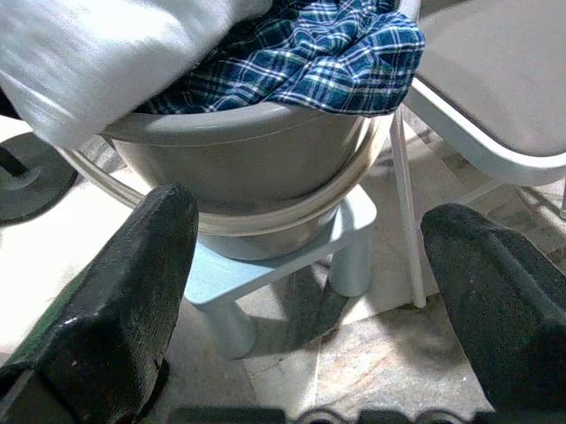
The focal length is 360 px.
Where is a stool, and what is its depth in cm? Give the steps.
Location: (221, 280)
Opposite edges: (200, 310), (374, 218)
Span in pixels = √((374 - 200)² + (310 - 218)²) = 197 px
True span ≈ 27.2 cm
Distance = focal length · true span / span in pixels = 360 · 27.2 / 197 = 49.7 cm
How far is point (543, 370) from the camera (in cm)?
6.1
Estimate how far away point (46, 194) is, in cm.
91.5
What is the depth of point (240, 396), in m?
0.67
